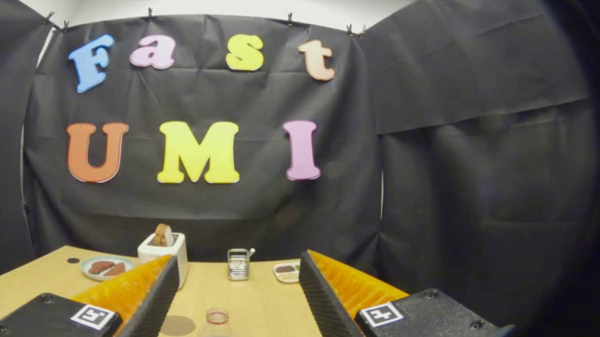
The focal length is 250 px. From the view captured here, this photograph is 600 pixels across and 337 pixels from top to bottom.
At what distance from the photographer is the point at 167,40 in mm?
1014

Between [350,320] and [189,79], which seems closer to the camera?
[350,320]

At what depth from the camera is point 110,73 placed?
91.0 centimetres

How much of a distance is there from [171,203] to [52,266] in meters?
0.602

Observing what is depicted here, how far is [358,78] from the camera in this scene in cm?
123.6

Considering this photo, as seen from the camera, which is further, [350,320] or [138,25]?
[138,25]

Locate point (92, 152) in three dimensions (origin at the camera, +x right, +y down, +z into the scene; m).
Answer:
(-0.939, -0.081, 0.842)

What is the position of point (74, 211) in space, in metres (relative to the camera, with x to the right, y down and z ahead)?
(-1.007, 0.245, 0.765)

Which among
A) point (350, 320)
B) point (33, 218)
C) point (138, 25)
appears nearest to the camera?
point (350, 320)

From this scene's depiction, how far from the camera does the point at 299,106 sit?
44.51 inches

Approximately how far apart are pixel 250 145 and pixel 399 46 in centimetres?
94.8

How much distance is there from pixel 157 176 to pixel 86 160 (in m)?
0.390

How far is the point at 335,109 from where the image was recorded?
3.770 ft

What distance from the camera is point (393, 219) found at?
1081 millimetres

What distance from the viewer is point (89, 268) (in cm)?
54.0

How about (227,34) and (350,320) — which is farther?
(227,34)

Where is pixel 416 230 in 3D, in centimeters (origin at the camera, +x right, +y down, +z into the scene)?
(52.4, 30.0, 96.8)

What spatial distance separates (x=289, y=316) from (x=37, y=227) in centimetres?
131.7

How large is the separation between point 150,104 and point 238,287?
3.165 ft

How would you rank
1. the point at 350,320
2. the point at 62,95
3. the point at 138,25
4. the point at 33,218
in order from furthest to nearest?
the point at 138,25 → the point at 62,95 → the point at 33,218 → the point at 350,320

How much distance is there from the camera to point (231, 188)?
0.988 meters

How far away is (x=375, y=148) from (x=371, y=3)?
147.7 centimetres

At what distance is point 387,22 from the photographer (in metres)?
1.069
